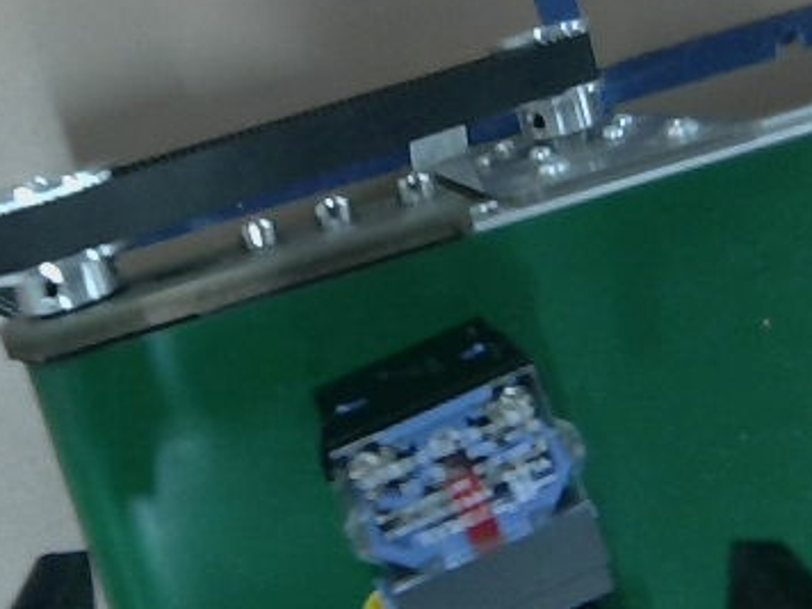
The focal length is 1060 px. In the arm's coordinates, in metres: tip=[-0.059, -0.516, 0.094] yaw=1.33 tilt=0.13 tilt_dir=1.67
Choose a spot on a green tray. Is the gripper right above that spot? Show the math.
Green tray: at (788, 338)
Going straight down, the gripper lands at: (389, 543)
Error right in the image ≈ 0.074 m
Error up in the image ≈ 0.029 m
Image right, in the arm's axes = (cos(yaw), sin(yaw)) = (cos(1.33), sin(1.33)) = (0.238, 0.971)
Image up, in the arm's axes = (-sin(yaw), cos(yaw)) = (-0.971, 0.238)
Move = error right · image right + error up · image up = 0.074 · (0.238, 0.971) + 0.029 · (-0.971, 0.238) = (-0.011, 0.079) m
Goal = tip + move = (-0.059, -0.516) + (-0.011, 0.079) = (-0.070, -0.437) m
Length of the move = √((-0.011)² + 0.079²) = 0.080 m
Lined up (within 0.02 m)? 0.080 ≥ 0.02, so no
